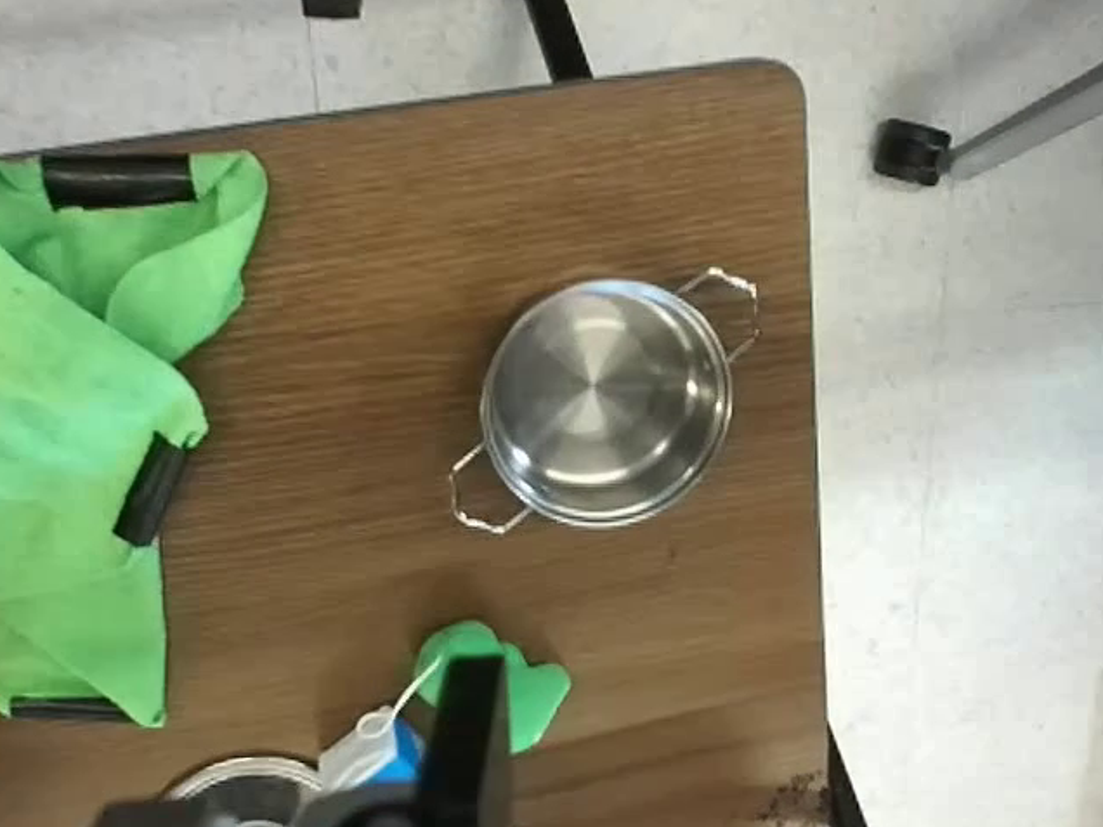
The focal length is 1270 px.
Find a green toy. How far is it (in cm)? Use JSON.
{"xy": [536, 699], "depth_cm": 55.2}
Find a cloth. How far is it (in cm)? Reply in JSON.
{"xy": [2, 451], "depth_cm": 45.6}
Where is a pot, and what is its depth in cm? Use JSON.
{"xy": [595, 399], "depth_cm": 51.1}
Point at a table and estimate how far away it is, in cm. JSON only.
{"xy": [678, 609], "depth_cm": 56.6}
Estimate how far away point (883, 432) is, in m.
1.317
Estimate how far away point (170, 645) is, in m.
0.521
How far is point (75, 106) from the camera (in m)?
1.049
